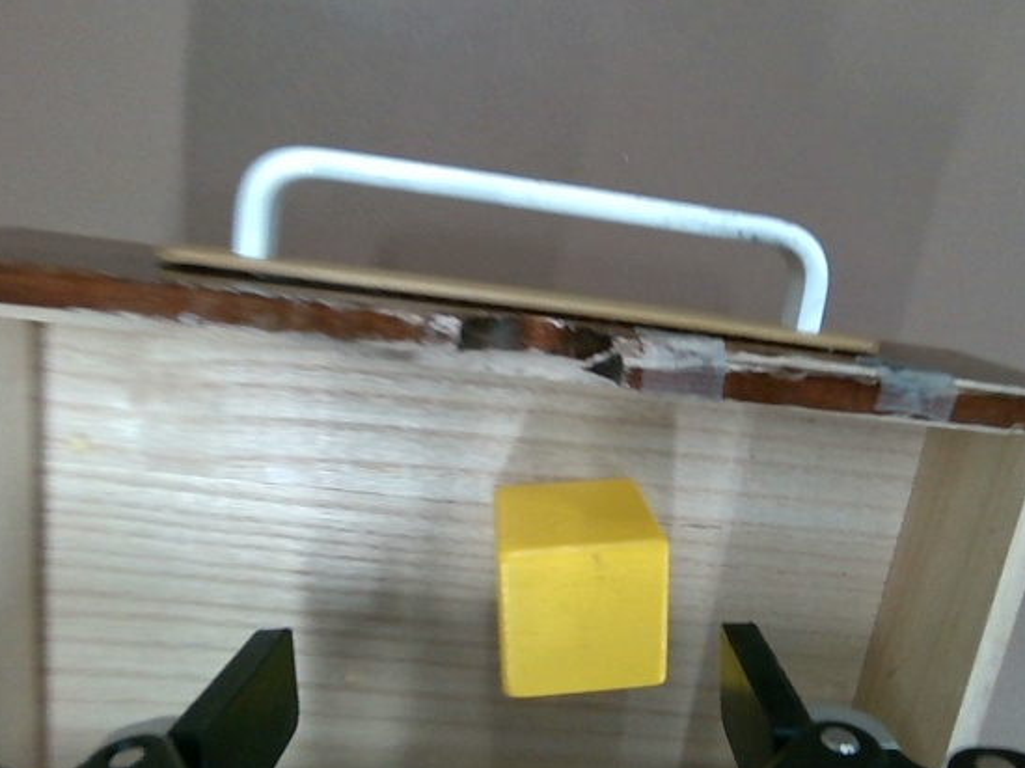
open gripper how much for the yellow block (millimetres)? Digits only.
48
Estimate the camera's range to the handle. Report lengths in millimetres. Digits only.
186
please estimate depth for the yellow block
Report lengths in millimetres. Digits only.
201
